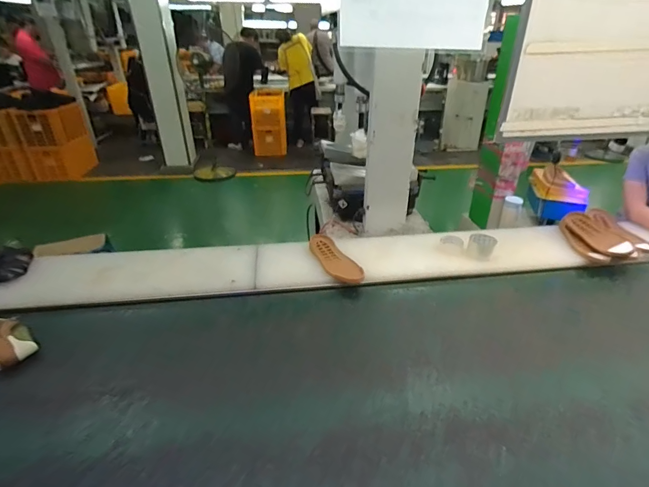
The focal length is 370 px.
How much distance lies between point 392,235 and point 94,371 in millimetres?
1027

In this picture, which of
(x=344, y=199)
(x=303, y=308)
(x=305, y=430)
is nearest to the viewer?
(x=305, y=430)

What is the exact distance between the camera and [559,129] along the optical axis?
0.612m

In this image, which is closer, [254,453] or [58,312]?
[254,453]

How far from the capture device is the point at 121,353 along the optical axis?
1068 mm

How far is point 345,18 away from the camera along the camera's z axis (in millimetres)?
501

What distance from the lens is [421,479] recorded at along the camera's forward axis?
2.320ft

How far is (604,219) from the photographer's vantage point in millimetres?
1424

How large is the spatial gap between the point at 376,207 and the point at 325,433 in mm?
835

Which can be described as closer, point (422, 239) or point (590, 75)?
point (590, 75)

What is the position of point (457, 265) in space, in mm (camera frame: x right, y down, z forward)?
(466, 77, 1274)

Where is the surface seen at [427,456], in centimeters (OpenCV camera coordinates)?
(21.0, 43.1, 74.3)

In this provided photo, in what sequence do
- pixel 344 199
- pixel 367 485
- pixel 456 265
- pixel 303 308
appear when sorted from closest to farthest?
1. pixel 367 485
2. pixel 303 308
3. pixel 456 265
4. pixel 344 199

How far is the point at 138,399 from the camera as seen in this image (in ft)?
2.900

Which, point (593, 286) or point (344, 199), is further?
point (344, 199)

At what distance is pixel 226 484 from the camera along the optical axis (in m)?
0.721

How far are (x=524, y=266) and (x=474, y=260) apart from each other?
0.582ft

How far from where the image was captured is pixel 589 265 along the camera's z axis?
1.283 metres

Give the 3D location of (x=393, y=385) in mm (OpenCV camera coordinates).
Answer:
(170, 345, 898)

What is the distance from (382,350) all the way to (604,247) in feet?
3.254

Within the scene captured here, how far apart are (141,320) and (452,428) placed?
0.928 m

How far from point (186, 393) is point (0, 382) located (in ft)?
1.576

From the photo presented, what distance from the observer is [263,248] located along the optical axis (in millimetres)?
1347
